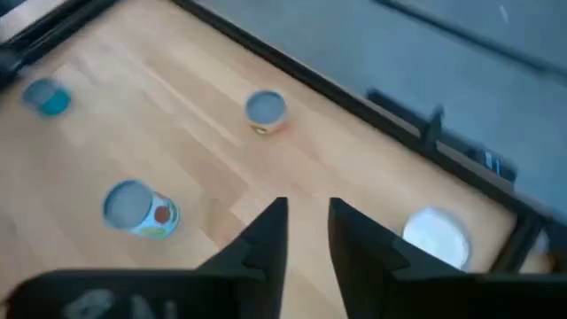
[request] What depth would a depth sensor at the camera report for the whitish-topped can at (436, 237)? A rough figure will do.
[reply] Approximately 15 inches
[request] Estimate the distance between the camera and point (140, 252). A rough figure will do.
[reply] Approximately 16 inches
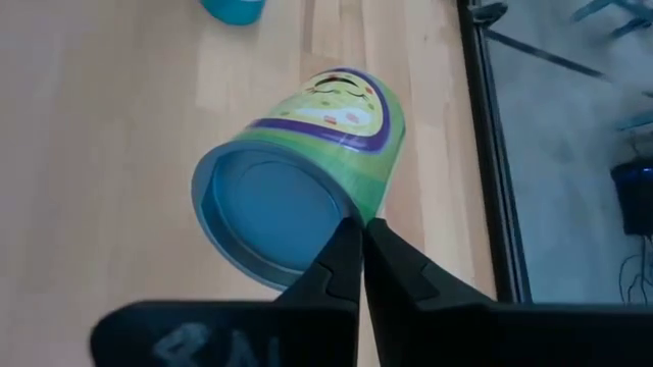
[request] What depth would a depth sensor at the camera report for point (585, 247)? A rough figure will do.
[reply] Approximately 77 inches
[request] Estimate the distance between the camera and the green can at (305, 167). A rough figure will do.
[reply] Approximately 4 inches
